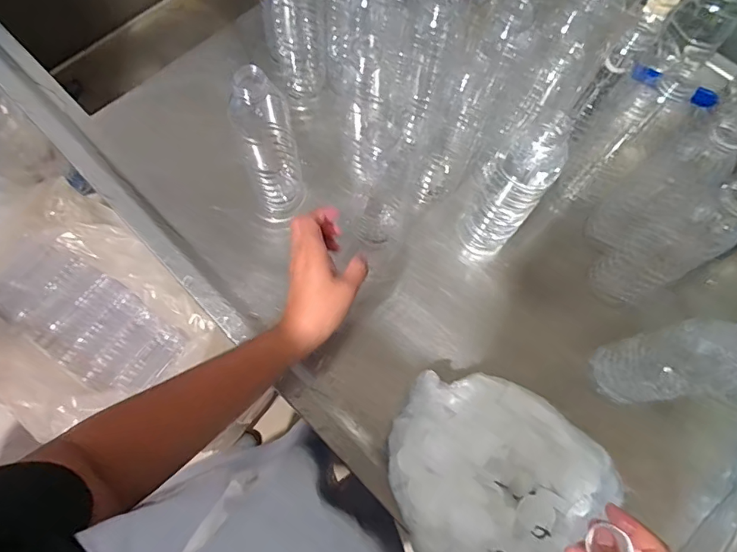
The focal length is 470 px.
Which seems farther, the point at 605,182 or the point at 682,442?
the point at 605,182

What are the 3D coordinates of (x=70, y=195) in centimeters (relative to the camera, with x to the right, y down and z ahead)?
(-59.4, -16.0, 91.1)

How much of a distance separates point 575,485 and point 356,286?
0.28 metres

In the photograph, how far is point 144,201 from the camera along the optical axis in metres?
0.58

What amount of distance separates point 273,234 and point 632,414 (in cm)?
47.2

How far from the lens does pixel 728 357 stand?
0.35 m

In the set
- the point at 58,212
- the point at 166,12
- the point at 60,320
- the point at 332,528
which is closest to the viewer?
the point at 332,528

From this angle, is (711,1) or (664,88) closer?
(711,1)

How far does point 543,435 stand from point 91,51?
123.6cm

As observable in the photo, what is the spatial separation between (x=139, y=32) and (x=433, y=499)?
1202mm

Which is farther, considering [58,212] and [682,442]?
[58,212]

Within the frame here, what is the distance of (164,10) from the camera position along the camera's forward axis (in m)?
1.12

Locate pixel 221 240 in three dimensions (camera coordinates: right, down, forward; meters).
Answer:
(-0.216, -0.053, 0.677)

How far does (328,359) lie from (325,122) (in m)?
0.32

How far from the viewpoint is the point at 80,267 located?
0.97m

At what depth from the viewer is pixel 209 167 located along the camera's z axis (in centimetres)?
66.1

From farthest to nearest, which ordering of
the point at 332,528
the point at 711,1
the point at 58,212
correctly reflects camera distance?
the point at 58,212 > the point at 711,1 > the point at 332,528

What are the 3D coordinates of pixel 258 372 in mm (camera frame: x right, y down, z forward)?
(-100, 87, 423)

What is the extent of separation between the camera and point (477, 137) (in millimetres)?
563

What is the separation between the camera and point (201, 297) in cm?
53.4

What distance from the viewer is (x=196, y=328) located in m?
0.77

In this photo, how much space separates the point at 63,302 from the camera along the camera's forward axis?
38.19 inches

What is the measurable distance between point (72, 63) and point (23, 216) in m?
0.44
